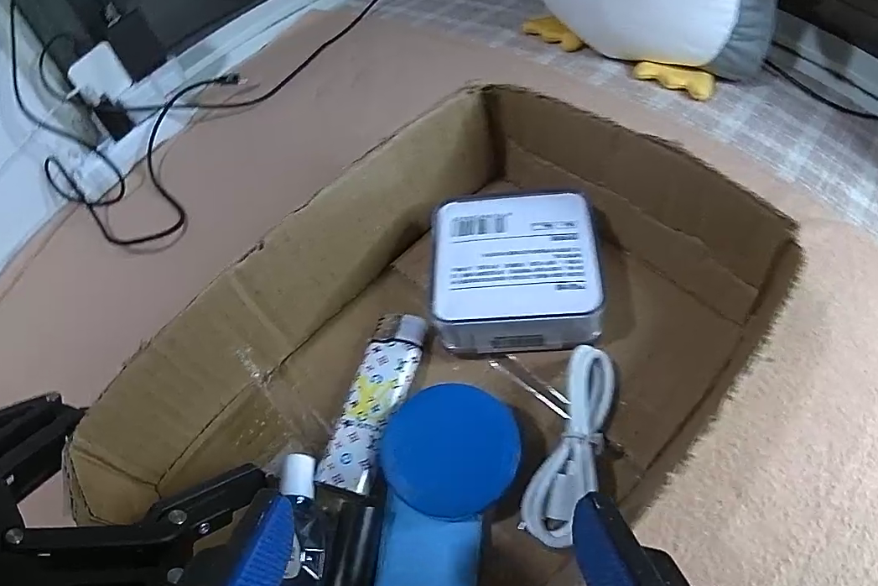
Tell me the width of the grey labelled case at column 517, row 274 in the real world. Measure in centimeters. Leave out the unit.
6.9

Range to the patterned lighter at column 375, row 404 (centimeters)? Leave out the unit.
20.6

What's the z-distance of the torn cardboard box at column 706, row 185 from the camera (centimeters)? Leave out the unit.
17.1

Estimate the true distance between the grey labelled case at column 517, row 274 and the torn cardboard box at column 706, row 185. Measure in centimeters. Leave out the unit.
8.4

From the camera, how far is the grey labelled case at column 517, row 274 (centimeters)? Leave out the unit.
20.1

